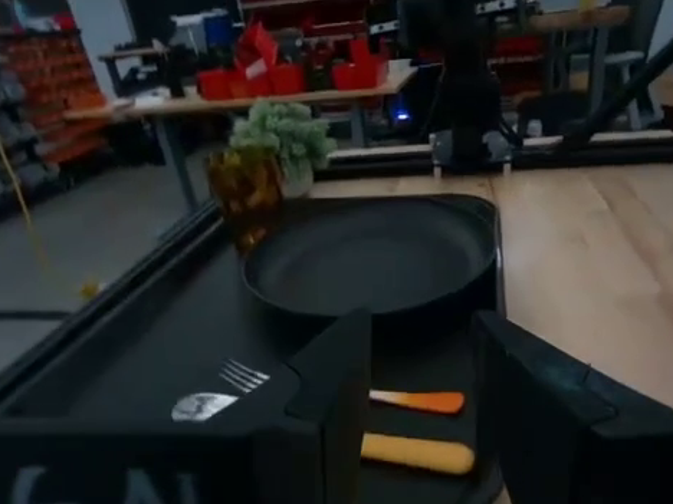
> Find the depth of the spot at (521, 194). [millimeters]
602 millimeters or so.
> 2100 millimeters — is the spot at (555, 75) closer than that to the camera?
No.
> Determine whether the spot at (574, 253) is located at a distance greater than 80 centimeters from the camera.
No.
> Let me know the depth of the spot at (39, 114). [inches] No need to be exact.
It's about 151 inches away.
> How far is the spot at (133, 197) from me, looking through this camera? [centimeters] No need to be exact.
361 centimeters from the camera.
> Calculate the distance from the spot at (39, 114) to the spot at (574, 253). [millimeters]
Straight line: 4356 millimeters.
